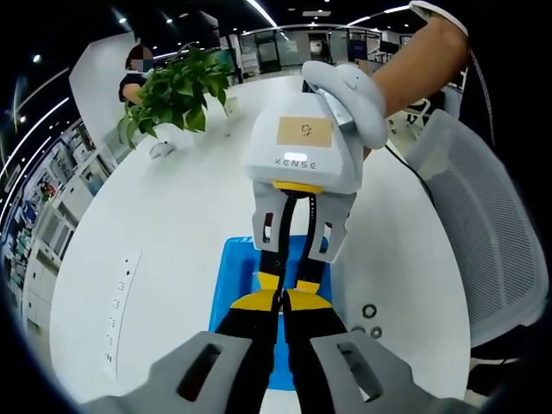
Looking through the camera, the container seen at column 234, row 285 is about eight inches away.
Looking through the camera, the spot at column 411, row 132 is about sixty-nine inches away.
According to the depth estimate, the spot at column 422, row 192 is eleven inches from the camera.
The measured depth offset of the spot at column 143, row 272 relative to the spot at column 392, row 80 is five inches.
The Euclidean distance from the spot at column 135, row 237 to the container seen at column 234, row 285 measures eleven inches.
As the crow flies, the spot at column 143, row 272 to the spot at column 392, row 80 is eighteen inches.
